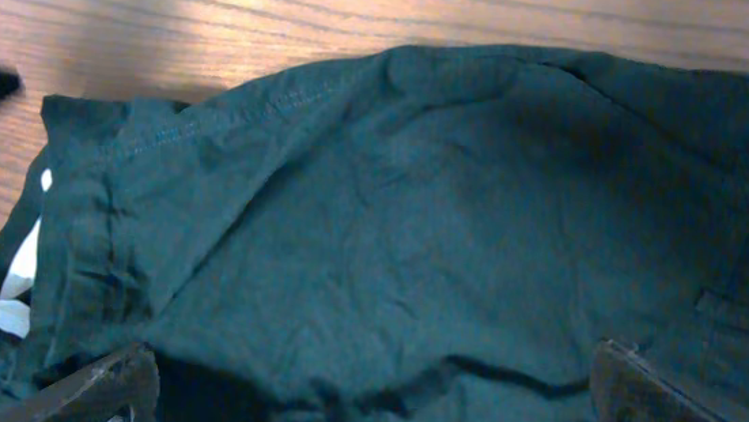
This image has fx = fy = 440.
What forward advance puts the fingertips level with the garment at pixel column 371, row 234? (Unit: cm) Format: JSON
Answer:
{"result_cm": 16.4}
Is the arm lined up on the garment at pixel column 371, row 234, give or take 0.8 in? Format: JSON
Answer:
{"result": false}
